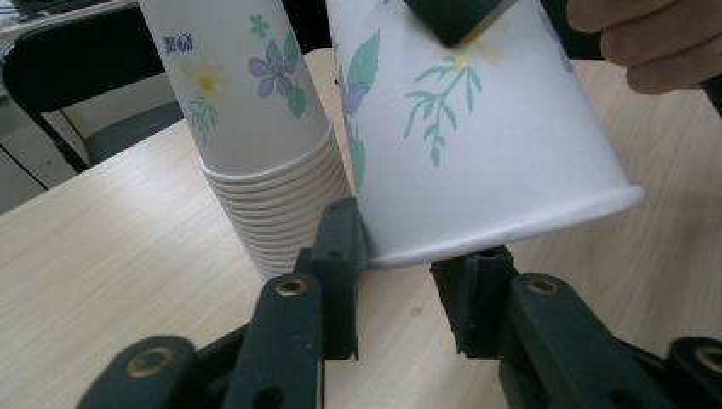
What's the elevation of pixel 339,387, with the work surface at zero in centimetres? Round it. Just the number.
0
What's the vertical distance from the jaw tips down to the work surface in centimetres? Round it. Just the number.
11
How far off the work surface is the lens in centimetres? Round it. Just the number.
19
